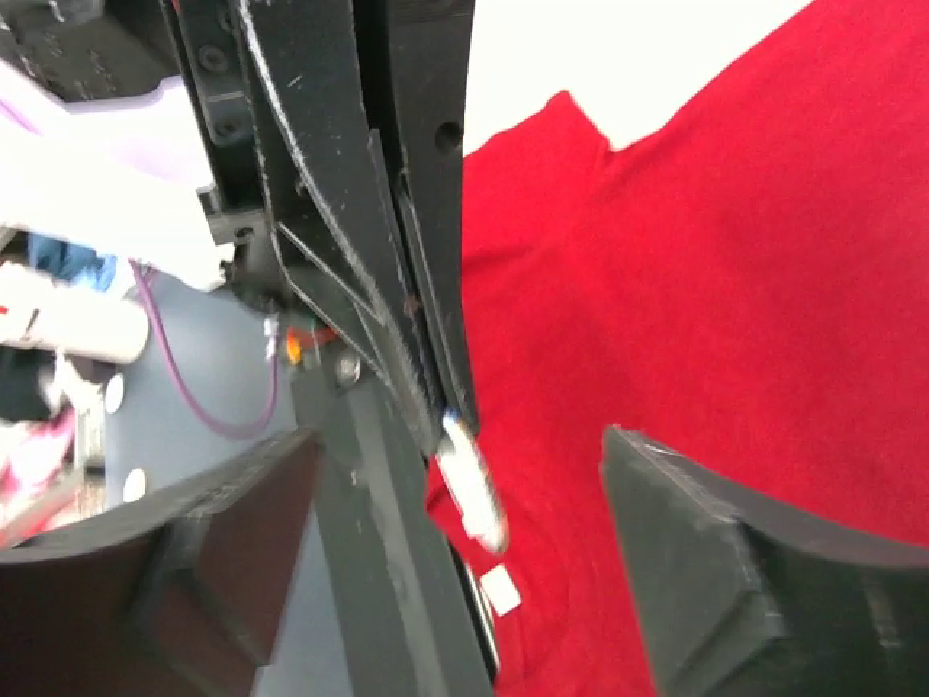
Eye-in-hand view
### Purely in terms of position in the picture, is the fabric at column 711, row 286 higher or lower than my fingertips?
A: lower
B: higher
B

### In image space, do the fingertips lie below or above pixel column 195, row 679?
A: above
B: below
A

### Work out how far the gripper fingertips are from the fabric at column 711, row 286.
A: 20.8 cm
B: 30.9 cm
B

